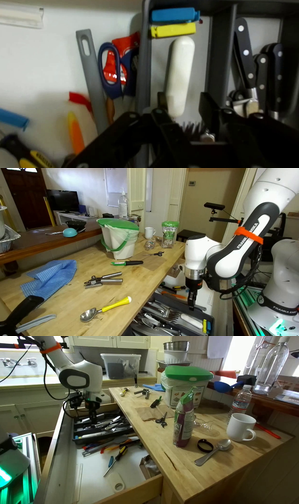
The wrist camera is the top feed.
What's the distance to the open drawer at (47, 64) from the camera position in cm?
24.9 centimetres
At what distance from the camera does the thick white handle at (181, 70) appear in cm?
24.0 centimetres
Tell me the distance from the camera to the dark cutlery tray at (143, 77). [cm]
21.6 centimetres
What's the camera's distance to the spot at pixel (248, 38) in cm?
23.9 centimetres
